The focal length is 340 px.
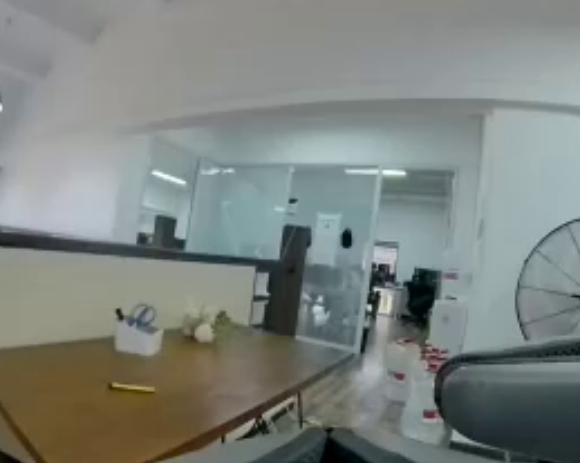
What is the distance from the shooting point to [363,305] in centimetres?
395.3

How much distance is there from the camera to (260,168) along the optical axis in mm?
4810

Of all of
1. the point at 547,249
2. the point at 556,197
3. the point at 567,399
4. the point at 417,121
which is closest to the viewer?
the point at 567,399

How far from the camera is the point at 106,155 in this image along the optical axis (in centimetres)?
365.5

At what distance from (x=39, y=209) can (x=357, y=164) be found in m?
4.42

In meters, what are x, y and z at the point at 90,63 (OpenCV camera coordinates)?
(-2.592, -2.193, 3.934)

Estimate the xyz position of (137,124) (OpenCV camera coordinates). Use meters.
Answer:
(-1.552, -1.103, 3.300)

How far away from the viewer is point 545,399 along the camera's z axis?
6.8 cm

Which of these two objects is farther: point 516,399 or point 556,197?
point 556,197

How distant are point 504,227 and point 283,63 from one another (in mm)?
2009

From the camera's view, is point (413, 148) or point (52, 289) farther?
point (413, 148)

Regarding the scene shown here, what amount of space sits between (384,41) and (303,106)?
74.7 cm

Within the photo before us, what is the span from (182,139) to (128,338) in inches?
158.17

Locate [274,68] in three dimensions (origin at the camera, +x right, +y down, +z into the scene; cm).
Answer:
(-14.0, -130.3, 259.2)

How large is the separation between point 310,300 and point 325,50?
2.89m

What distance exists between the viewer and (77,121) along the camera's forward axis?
153.46 inches

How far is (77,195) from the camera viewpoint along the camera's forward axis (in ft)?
12.71

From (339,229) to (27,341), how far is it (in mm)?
3694

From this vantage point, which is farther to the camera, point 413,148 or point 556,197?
point 413,148

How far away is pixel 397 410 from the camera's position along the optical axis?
90.83 inches

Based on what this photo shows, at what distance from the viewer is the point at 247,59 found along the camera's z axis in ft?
8.98

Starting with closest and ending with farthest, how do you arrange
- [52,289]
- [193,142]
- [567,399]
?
[567,399], [52,289], [193,142]

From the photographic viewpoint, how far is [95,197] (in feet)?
12.08
